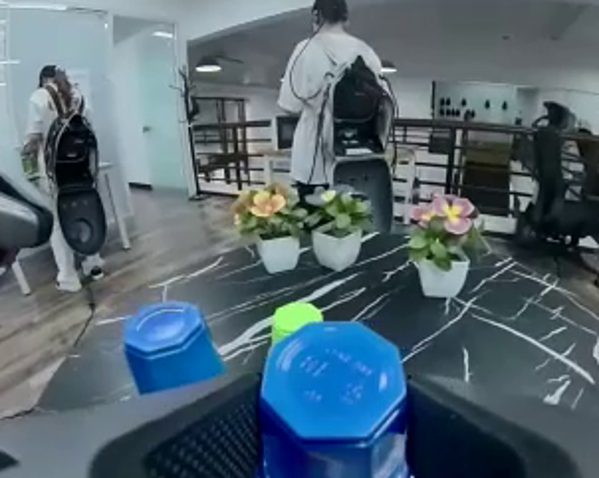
How far does the spot at pixel column 167, row 229 lie from the point of view of this shot? Use a full sentence. -> The camera is separated from the spot at pixel column 167, row 229 by 3.08 metres.
Tell me how far into the scene the spot at pixel column 528, row 211 sits, measured from the camera. Use a full sentence. -> Along the camera's viewing axis, the spot at pixel column 528, row 211 is 1.70 metres out.
which is deeper the spot at pixel column 393, row 36 or the spot at pixel column 594, row 209
Use a full sentence. -> Ranking the spot at pixel column 393, row 36 and the spot at pixel column 594, row 209 by depth, the farther comes out as the spot at pixel column 393, row 36.
